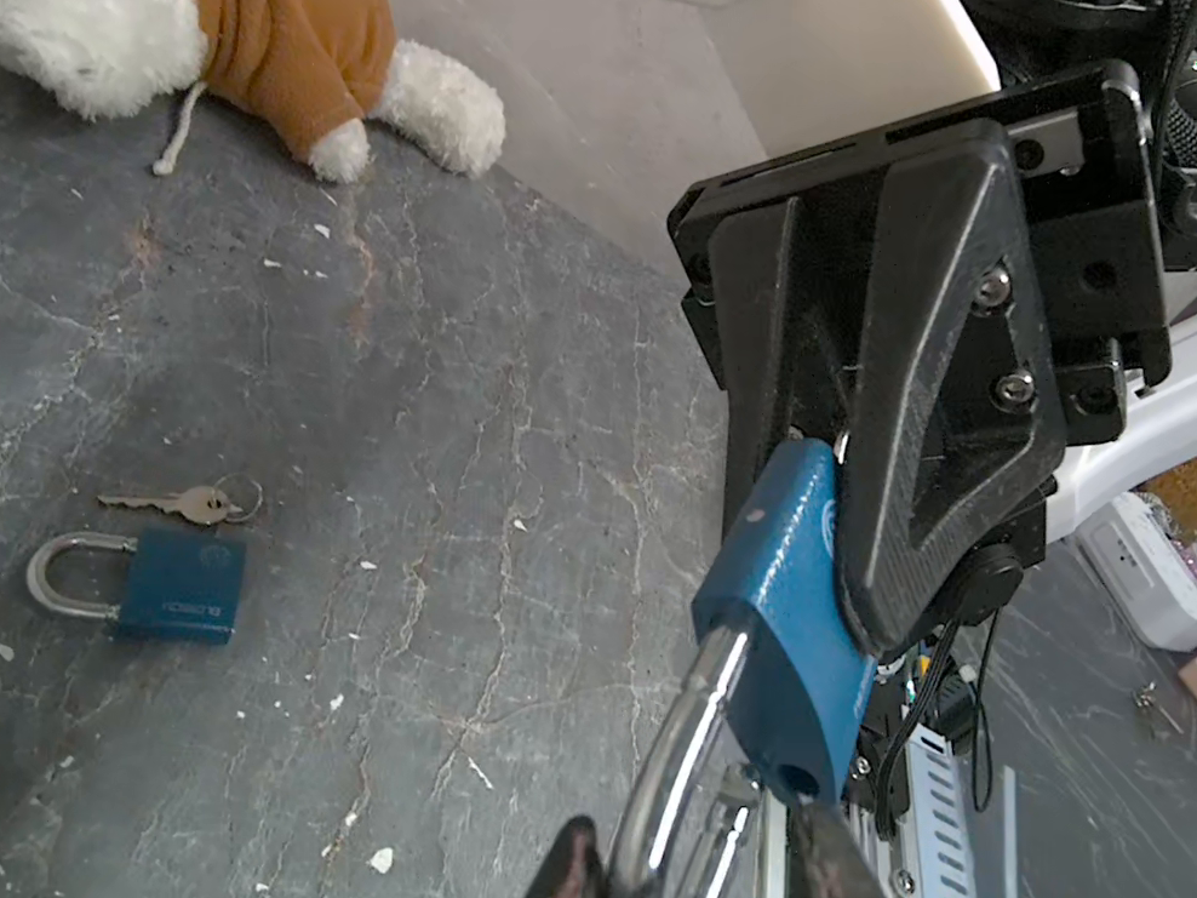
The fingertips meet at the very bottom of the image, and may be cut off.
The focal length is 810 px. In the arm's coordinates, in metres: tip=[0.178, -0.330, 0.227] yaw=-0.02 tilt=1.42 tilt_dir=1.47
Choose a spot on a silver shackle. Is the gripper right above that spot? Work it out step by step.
Silver shackle: pixel (657, 841)
Spot straight below the gripper: below the picture
Offset right in the picture ≈ -0.010 m
Offset up in the picture ≈ -0.003 m
Picture right, in the arm's axes = (cos(yaw), sin(yaw)) = (cos(-0.02), sin(-0.02)) = (1.000, -0.020)
Picture up, in the arm's axes = (-sin(yaw), cos(yaw)) = (0.020, 1.000)
Move = offset right × picture right + offset up × picture up = -0.010 × (1.000, -0.020) + (-0.003) × (0.020, 1.000) = (-0.010, -0.003) m
Target = tip + move = (0.178, -0.330) + (-0.010, -0.003) = (0.168, -0.333) m
Length of the move = √((-0.010)² + (-0.003)²) = 0.010 m
Lined up (within 0.02 m)? 0.010 < 0.02, so yes
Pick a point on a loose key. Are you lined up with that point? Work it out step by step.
Loose key: pixel (190, 508)
Spot straight below the gripper: below the picture
Offset right in the picture ≈ -0.116 m
Offset up in the picture ≈ 0.191 m
Picture right, in the arm's axes = (cos(yaw), sin(yaw)) = (cos(-0.02), sin(-0.02)) = (1.000, -0.020)
Picture up, in the arm's axes = (-sin(yaw), cos(yaw)) = (0.020, 1.000)
Move = offset right × picture right + offset up × picture up = -0.116 × (1.000, -0.020) + 0.191 × (0.020, 1.000) = (-0.112, 0.193) m
Target = tip + move = (0.178, -0.330) + (-0.112, 0.193) = (0.066, -0.137) m
Length of the move = √((-0.112)² + 0.193²) = 0.223 m
Lined up (within 0.02 m)? 0.223 ≥ 0.02, so no
